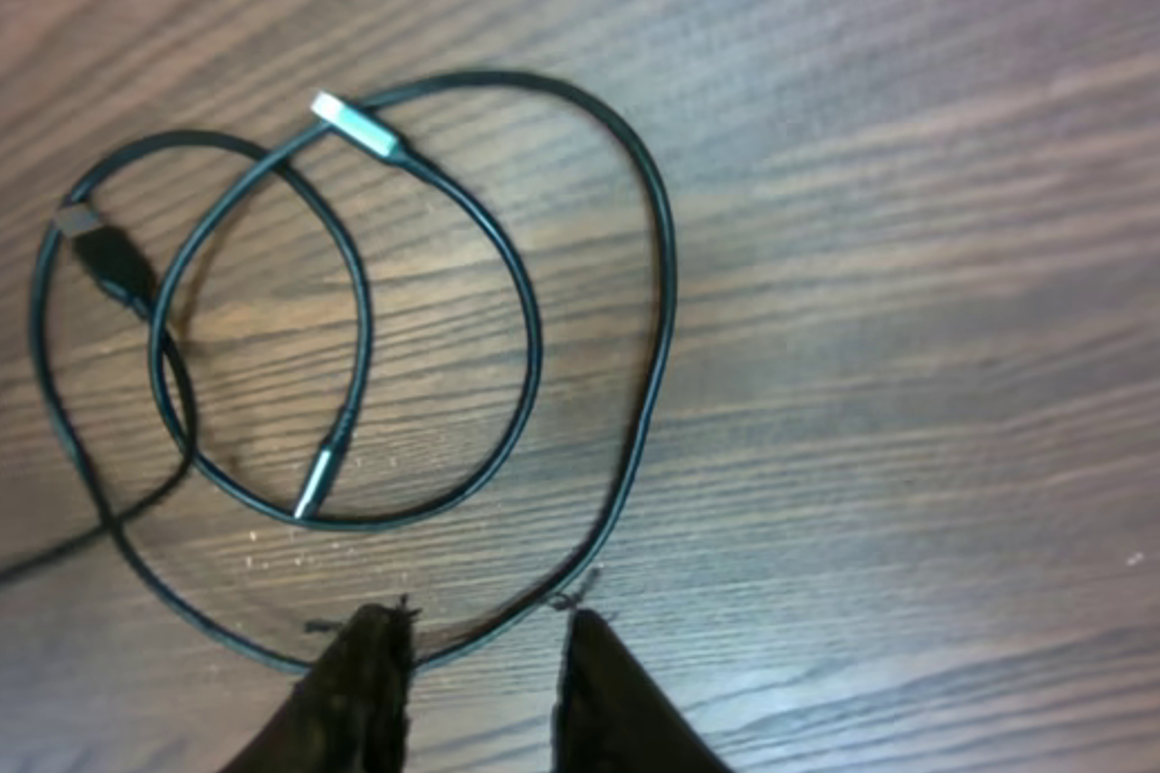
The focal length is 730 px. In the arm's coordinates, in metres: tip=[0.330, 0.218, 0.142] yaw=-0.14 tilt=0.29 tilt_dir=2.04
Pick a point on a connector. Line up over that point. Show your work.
Connector: pixel (358, 126)
Going straight down, the gripper lands at: (573, 402)
Gap right in the picture ≈ -0.070 m
Gap up in the picture ≈ 0.088 m
Picture right, in the arm's axes = (cos(yaw), sin(yaw)) = (cos(-0.14), sin(-0.14)) = (0.990, -0.140)
Picture up, in the arm's axes = (-sin(yaw), cos(yaw)) = (0.140, 0.990)
Move = gap right × picture right + gap up × picture up = -0.070 × (0.990, -0.140) + 0.088 × (0.140, 0.990) = (-0.057, 0.097) m
Target = tip + move = (0.330, 0.218) + (-0.057, 0.097) = (0.273, 0.315) m
Distance to move = √((-0.057)² + 0.097²) = 0.113 m
Lined up already (within 0.02 m)? 0.113 ≥ 0.02, so no
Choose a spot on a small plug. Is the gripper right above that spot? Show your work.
Small plug: pixel (115, 262)
Going straight down, the gripper lands at: (573, 402)
Gap right in the picture ≈ -0.164 m
Gap up in the picture ≈ 0.045 m
Picture right, in the arm's axes = (cos(yaw), sin(yaw)) = (cos(-0.14), sin(-0.14)) = (0.990, -0.140)
Picture up, in the arm's axes = (-sin(yaw), cos(yaw)) = (0.140, 0.990)
Move = gap right × picture right + gap up × picture up = -0.164 × (0.990, -0.140) + 0.045 × (0.140, 0.990) = (-0.156, 0.068) m
Target = tip + move = (0.330, 0.218) + (-0.156, 0.068) = (0.174, 0.286) m
Distance to move = √((-0.156)² + 0.068²) = 0.170 m
Lined up (within 0.02 m)? 0.170 ≥ 0.02, so no
